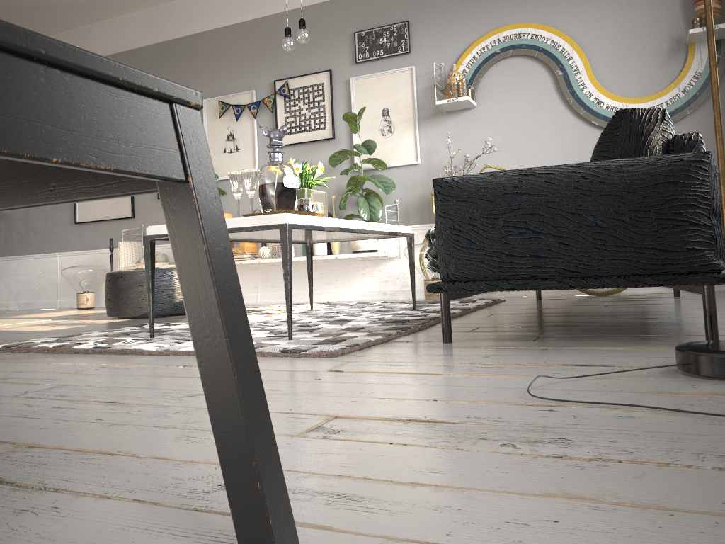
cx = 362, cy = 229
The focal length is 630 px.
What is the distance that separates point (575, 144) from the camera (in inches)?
181

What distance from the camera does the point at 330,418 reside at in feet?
3.92

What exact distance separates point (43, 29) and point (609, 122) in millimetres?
6478

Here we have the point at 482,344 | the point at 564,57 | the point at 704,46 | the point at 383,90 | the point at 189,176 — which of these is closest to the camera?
the point at 189,176

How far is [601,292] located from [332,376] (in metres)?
3.14

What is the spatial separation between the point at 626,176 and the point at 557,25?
10.3ft

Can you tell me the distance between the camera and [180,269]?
0.56 meters

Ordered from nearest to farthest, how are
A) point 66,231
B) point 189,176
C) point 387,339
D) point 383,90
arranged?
point 189,176 → point 387,339 → point 383,90 → point 66,231

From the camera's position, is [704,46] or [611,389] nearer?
[611,389]

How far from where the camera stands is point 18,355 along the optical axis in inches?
98.7

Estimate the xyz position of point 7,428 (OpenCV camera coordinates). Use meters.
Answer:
(-0.70, 0.39, 1.24)

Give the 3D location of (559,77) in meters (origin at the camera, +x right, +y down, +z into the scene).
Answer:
(1.45, -1.12, 4.62)

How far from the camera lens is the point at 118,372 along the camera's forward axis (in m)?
1.93

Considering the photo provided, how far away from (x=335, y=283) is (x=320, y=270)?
18cm

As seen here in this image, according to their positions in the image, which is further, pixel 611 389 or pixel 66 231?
pixel 66 231

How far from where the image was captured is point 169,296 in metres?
4.34

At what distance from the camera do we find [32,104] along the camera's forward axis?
1.38 ft

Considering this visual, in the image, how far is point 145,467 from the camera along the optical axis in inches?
37.0

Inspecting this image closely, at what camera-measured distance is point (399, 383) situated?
4.98ft

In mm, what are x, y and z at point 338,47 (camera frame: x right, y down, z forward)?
(-206, -1578, 5432)

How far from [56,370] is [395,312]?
184 centimetres

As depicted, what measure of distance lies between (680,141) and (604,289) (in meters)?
2.55
